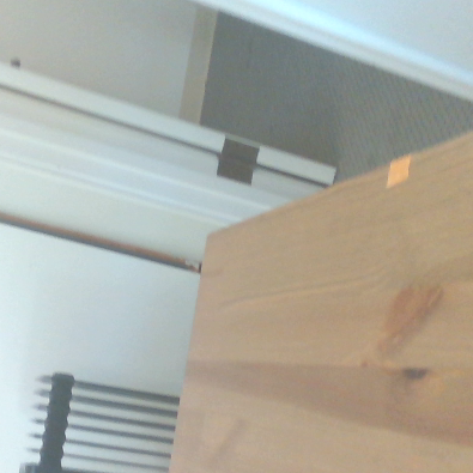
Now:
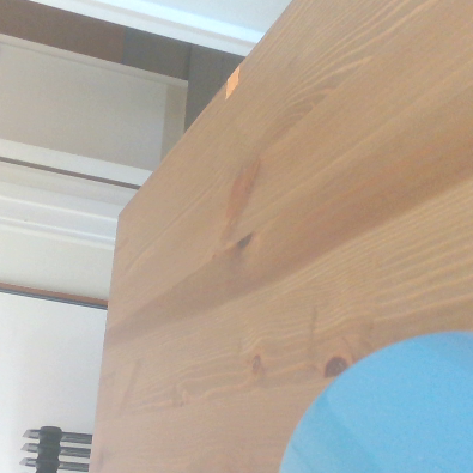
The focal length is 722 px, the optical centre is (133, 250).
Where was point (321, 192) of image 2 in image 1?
out of view
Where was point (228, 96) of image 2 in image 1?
[390, 185]
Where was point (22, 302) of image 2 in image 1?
[40, 239]
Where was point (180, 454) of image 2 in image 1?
out of view
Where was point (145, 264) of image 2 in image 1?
[249, 314]
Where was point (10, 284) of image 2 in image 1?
[29, 219]
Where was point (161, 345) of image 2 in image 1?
[275, 419]
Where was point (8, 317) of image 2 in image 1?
[26, 253]
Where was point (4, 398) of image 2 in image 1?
[17, 333]
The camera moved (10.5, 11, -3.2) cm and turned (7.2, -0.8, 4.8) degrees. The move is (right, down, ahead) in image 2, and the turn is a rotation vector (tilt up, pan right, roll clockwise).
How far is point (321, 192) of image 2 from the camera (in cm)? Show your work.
Match in image 1: out of view, so can't triangulate
Depth by eye ≈ 34.5 cm
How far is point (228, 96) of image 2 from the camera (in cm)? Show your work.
Match in image 1: (390, 185)
Lens distortion: small
Corrected for the turn = (390, 185) rotated by (-7.2, 0.8, -4.8) degrees = (397, 254)
Parallax in x = 397 - 228 = 169 px
Pixels from centre = 397 - 133 = 264 px
Depth = (focal length * move right - pixels from centre * move ahead) / parallax = (722 * 10.5 - 264 * (-3.2)) / 169 = (7581 - (-844.8)) / 169 = 8425.8 / 169 = 49.9 cm
